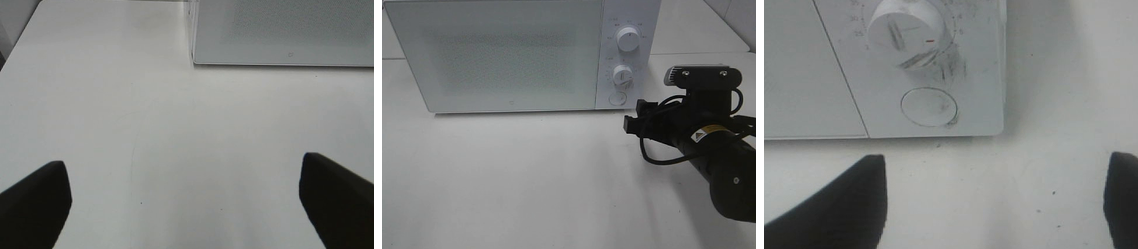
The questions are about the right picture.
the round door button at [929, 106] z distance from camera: 244 mm
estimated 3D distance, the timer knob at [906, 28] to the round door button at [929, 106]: 70 mm
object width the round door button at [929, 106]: 35 mm
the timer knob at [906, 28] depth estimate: 187 mm
